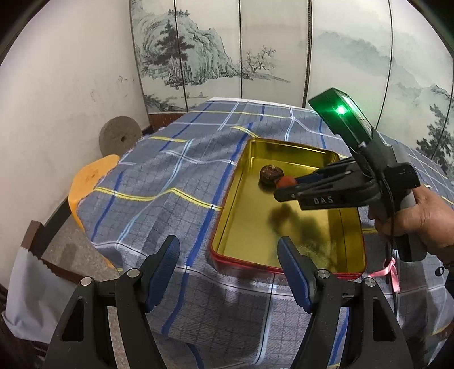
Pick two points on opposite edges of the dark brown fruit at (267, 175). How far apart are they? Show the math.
Physical size ~ 3.7 cm
Edge pixels: (262, 183), (276, 166)
Size in the image = sqrt((276 - 262)**2 + (183 - 166)**2) = 22 px
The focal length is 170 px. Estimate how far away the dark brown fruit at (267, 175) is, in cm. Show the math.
Distance from the camera = focal length * physical size / size in the image = 170 * 3.7 / 22 = 28.6 cm
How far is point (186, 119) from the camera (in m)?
0.526
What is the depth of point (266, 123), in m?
0.394
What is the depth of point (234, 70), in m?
1.023
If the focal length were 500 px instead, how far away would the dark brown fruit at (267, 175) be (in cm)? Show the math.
Distance from the camera = focal length * physical size / size in the image = 500 * 3.7 / 22 = 84.1 cm
